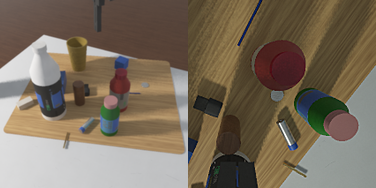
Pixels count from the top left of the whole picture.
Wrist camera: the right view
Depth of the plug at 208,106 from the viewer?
About 29.1 cm.

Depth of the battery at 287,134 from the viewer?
About 32.6 cm.

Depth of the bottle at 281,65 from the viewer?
About 19.5 cm.

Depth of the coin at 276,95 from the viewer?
About 32.4 cm.

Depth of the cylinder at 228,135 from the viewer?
About 24.7 cm.

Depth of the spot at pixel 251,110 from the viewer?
About 32.3 cm.

